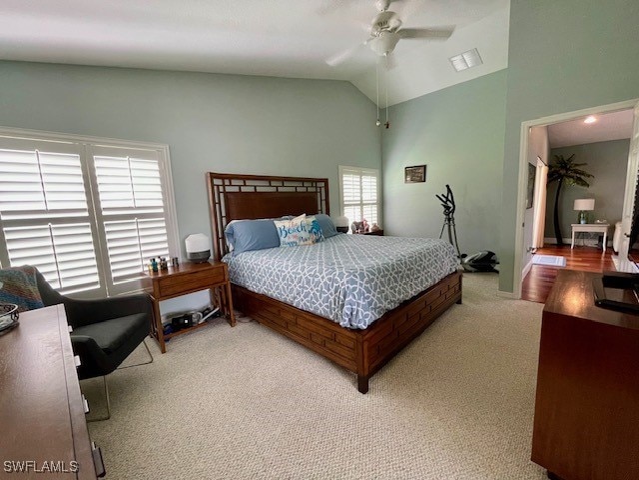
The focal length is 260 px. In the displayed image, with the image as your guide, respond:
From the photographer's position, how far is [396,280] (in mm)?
2215

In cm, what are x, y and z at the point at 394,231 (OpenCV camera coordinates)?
(167, -19, 587)

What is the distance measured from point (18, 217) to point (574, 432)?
154 inches

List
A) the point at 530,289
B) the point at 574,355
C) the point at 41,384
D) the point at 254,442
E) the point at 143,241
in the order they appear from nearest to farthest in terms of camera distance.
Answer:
the point at 41,384
the point at 574,355
the point at 254,442
the point at 143,241
the point at 530,289

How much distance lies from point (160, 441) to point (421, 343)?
7.00 feet

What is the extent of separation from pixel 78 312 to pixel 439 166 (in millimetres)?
5504

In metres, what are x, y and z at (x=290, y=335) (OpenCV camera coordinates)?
(-0.28, 0.90, 2.49)

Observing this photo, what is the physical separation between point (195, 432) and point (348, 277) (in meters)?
1.37

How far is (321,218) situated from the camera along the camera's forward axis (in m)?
3.96

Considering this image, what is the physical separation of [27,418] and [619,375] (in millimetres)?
1963

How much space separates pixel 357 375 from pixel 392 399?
0.90 feet

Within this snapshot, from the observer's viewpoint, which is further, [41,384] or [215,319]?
[215,319]

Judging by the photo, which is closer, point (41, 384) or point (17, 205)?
point (41, 384)

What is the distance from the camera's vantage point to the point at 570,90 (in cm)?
282

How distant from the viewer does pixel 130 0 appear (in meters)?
1.78

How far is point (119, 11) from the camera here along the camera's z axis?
186 centimetres

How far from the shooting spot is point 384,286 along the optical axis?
206 cm

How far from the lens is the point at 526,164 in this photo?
3201mm

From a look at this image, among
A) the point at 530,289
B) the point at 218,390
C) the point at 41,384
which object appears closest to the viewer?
the point at 41,384

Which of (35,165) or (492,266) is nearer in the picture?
(35,165)

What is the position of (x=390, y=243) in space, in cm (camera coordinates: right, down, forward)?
(84, 4, 312)

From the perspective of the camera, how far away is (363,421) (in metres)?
1.65

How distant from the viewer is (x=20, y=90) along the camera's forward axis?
2.19 m
